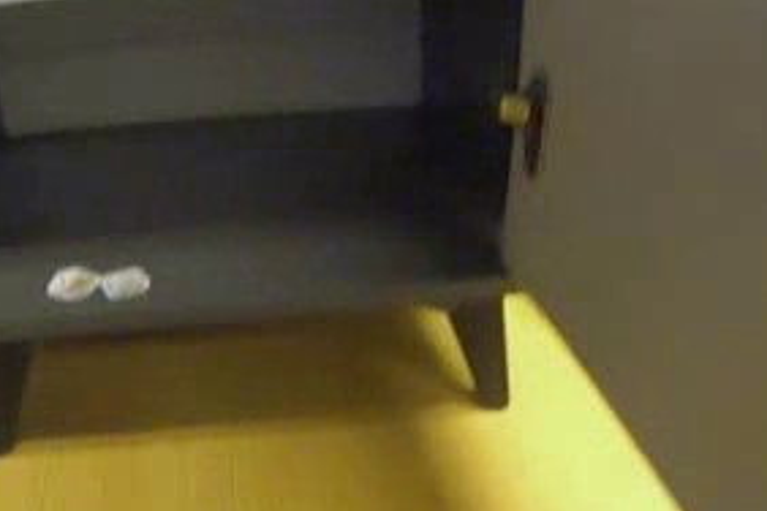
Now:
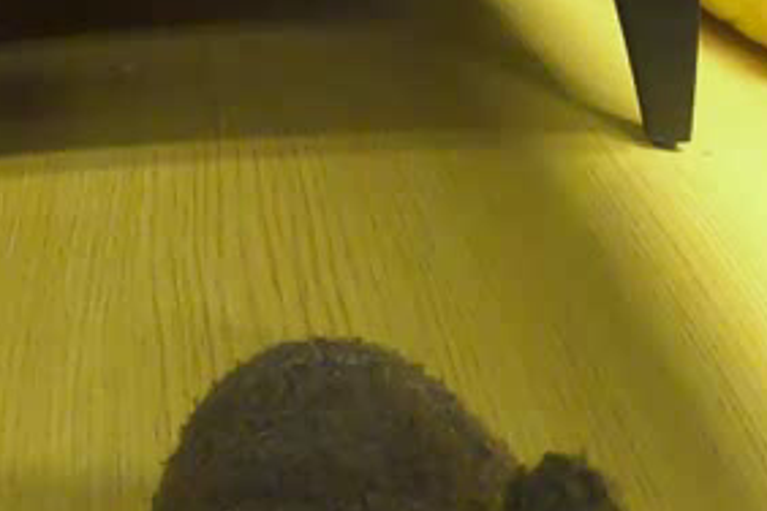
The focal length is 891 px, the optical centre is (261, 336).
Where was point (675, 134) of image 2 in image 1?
[500, 400]
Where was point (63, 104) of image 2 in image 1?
[138, 397]
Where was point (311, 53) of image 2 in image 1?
[286, 355]
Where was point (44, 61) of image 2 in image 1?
[121, 362]
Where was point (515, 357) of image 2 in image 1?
out of view
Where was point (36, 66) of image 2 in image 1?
[117, 366]
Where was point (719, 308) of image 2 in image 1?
out of view
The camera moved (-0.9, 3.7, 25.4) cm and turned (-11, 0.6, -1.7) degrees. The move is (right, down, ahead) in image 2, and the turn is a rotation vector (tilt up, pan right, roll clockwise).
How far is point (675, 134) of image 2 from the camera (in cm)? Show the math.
Same point in image 1: (500, 400)
Lens distortion: too large to triangulate
Depth by eye ≈ 31.9 cm
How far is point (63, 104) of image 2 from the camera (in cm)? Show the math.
Same point in image 1: (138, 397)
Lens distortion: too large to triangulate
Depth by eye ≈ 34.2 cm
